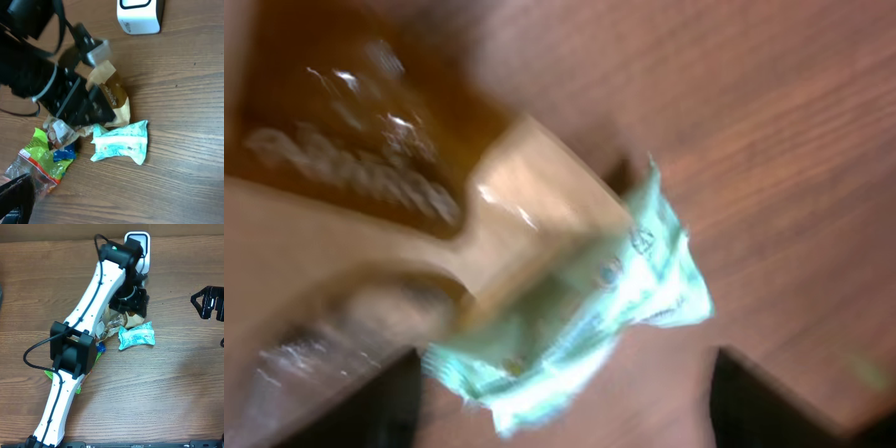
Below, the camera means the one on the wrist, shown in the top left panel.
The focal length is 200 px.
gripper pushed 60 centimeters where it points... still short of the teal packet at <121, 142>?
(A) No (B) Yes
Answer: A
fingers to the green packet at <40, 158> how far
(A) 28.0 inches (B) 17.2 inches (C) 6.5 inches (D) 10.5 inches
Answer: B
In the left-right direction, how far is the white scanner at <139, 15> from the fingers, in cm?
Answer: 1.4 centimeters to the right
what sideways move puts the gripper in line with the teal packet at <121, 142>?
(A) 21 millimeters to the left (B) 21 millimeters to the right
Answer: A
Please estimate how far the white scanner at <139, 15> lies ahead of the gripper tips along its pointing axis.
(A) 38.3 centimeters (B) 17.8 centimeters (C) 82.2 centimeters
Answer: A
